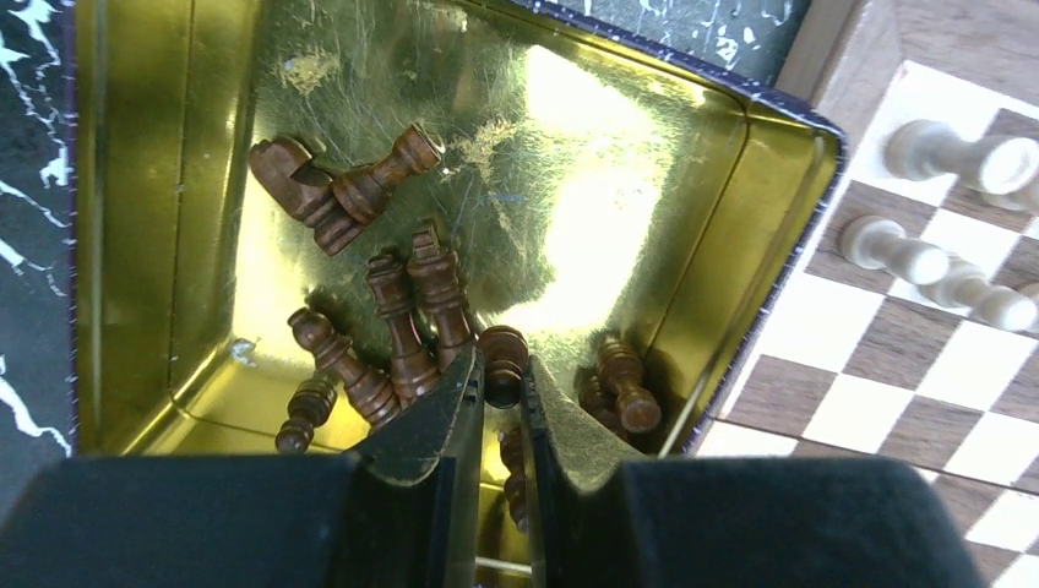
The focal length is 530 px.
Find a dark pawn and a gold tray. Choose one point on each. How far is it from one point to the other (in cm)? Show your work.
Dark pawn: at (369, 391), depth: about 18.3 cm
Gold tray: at (621, 195), depth: about 17.2 cm
Gap in the image plane: about 10.7 cm
Depth gap = 18.3 - 17.2 = 1.1 cm
Total distance = sqrt(gap in the image plane^2 + depth gap^2) = sqrt(10.7^2 + 1.1^2) = 10.8 cm
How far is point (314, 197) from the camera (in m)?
0.155
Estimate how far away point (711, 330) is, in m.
0.157
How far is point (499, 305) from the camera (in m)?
0.187
